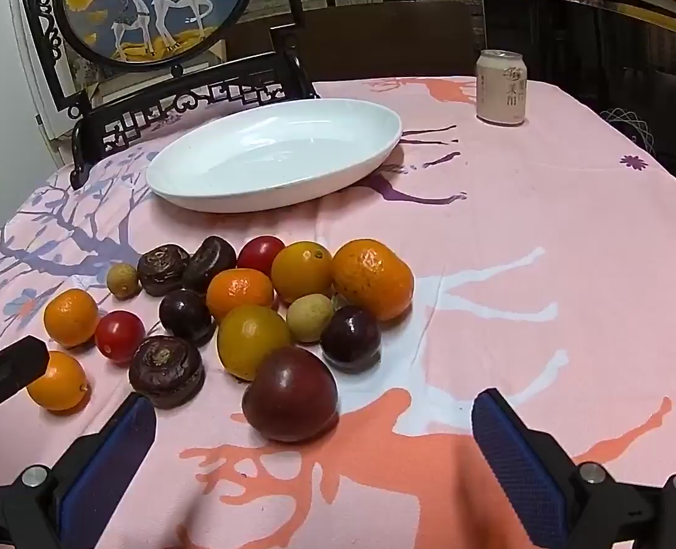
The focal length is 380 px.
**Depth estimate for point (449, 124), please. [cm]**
41.3

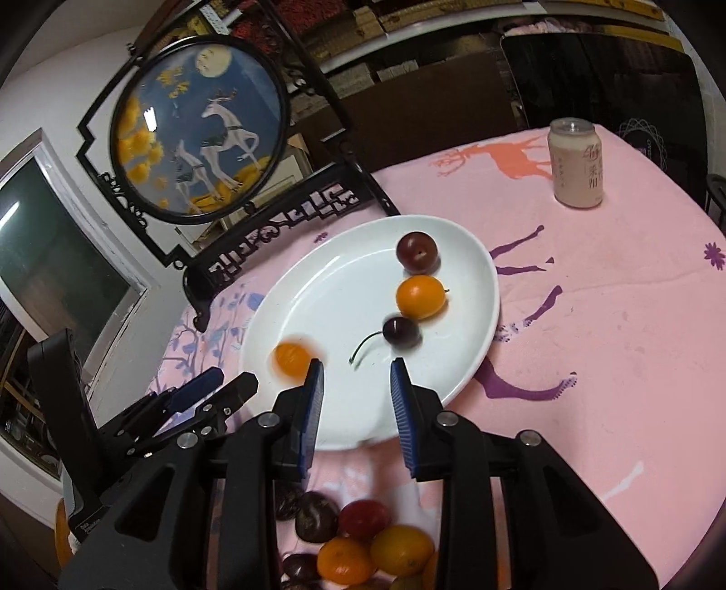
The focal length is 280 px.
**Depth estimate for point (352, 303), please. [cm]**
28.9

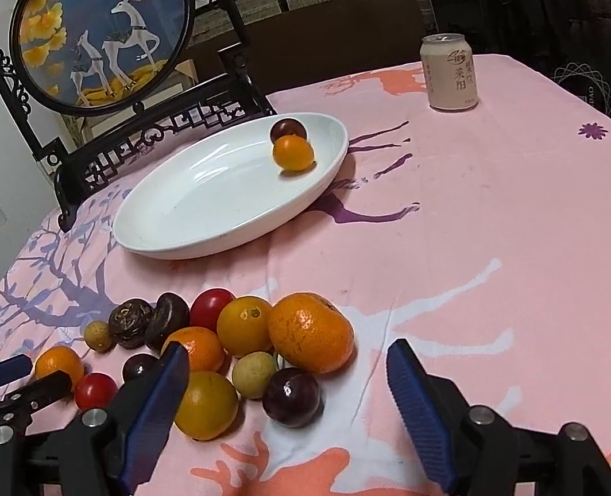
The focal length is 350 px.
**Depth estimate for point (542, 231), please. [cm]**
20.1

